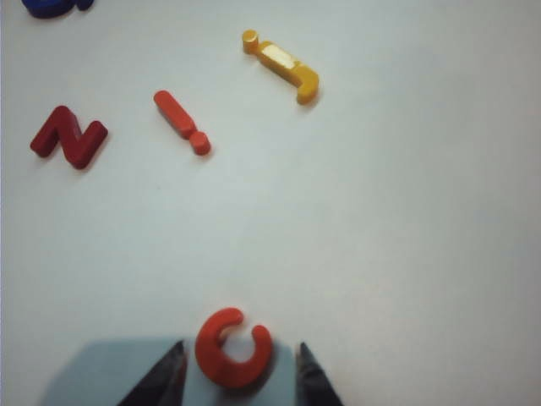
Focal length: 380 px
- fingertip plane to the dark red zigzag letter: 81 mm
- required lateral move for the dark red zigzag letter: left
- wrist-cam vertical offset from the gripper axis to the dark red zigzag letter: up by 32 mm
